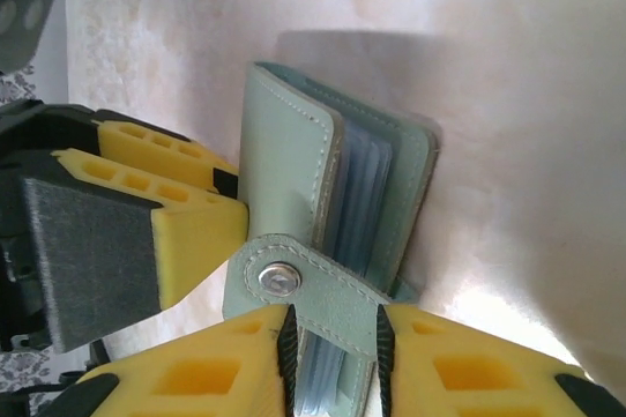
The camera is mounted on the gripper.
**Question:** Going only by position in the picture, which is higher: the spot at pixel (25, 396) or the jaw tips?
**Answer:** the jaw tips

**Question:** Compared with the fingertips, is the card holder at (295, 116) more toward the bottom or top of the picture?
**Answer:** top

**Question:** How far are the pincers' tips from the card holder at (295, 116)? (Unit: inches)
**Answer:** 2.1 inches

